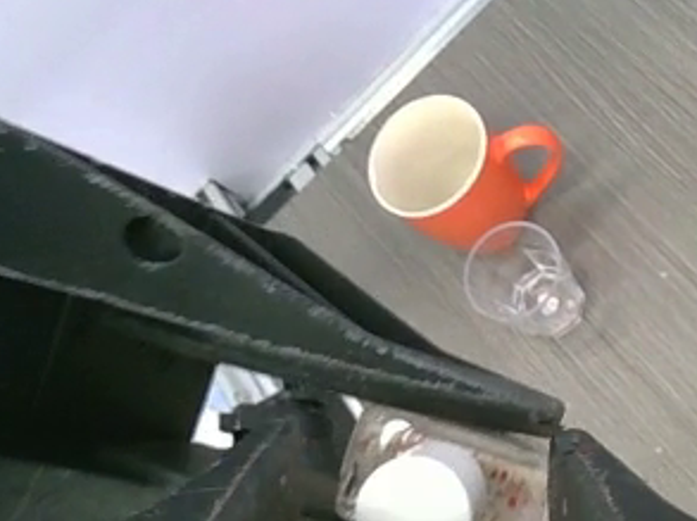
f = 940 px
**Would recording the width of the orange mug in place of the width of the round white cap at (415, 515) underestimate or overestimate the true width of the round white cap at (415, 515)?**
overestimate

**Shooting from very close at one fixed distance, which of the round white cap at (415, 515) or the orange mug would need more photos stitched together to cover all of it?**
the orange mug

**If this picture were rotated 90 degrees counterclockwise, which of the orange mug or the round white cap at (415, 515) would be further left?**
the orange mug

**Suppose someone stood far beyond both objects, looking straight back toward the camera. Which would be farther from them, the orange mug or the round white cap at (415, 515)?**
the round white cap

